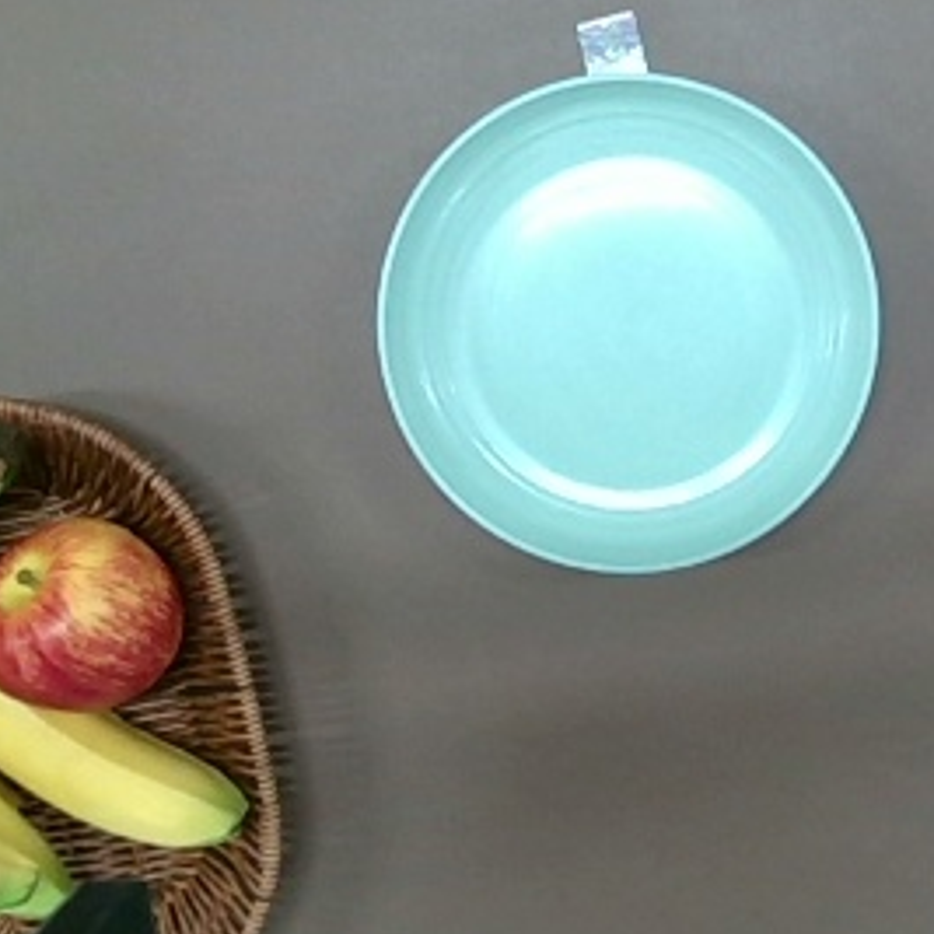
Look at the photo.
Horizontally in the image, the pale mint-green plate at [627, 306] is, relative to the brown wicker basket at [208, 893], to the right.
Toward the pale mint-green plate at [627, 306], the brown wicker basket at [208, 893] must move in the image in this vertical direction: up.
